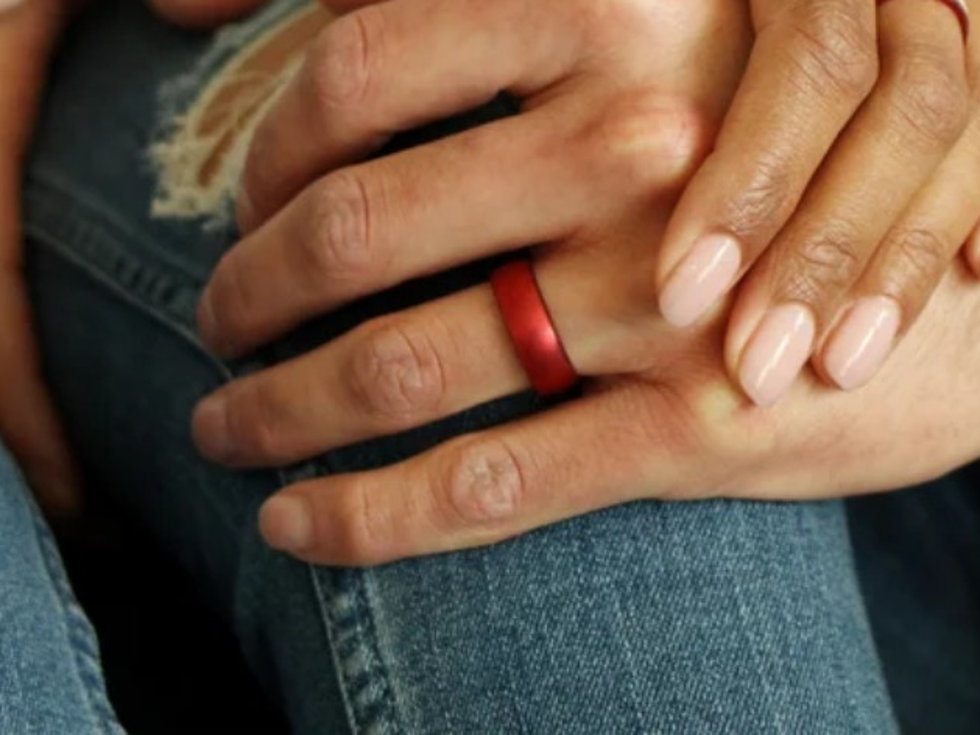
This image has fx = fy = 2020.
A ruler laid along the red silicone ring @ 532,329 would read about 0.02 m.
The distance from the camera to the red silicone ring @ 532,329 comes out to 0.31 m.
